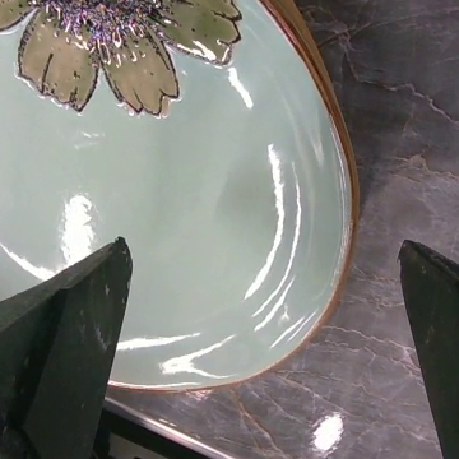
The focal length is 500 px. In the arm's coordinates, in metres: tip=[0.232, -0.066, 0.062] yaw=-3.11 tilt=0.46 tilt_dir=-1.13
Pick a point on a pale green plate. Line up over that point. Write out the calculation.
Pale green plate: pixel (73, 97)
Where the gripper would land: (277, 217)
Gap right in the picture: about -0.076 m
Gap up in the picture: about 0.035 m
Picture right, in the arm's axes = (cos(yaw), sin(yaw)) = (cos(-3.11), sin(-3.11)) = (-1.000, -0.032)
Picture up, in the arm's axes = (-sin(yaw), cos(yaw)) = (0.032, -1.000)
Move = gap right * picture right + gap up * picture up = -0.076 * (-1.000, -0.032) + 0.035 * (0.032, -1.000) = (0.077, -0.033) m
Target = tip + move = (0.232, -0.066) + (0.077, -0.033) = (0.309, -0.099) m
Length of the move = sqrt(0.077^2 + (-0.033)^2) = 0.084 m
Lined up before moving (within 0.02 m)? 0.084 >= 0.02, so no
